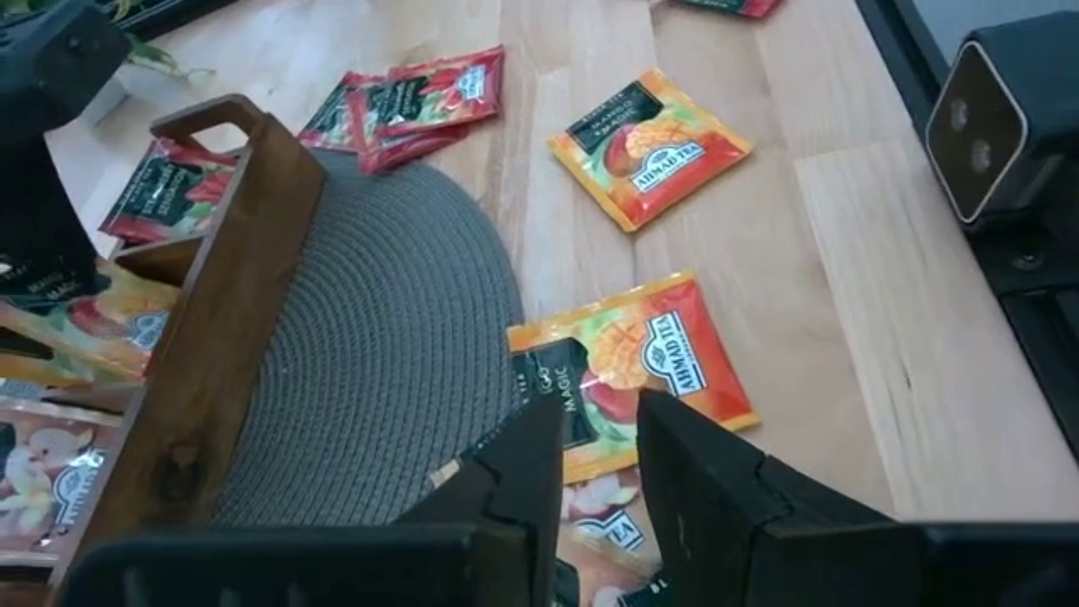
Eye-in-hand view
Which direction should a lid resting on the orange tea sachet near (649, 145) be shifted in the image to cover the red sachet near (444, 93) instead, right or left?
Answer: left
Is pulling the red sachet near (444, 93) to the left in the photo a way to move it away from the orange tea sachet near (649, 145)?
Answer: yes
